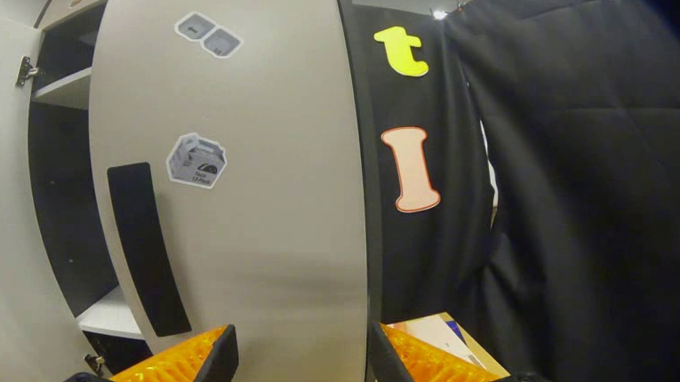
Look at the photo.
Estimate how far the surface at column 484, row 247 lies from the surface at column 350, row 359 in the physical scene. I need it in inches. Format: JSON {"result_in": 33.9}
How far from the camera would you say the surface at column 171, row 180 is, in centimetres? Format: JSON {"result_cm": 20.5}
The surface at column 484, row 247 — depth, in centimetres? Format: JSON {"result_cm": 98.4}
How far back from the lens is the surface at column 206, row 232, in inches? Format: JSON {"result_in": 8.8}
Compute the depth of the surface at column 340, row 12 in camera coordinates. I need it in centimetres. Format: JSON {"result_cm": 27.2}
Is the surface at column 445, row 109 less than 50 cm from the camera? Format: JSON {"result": false}
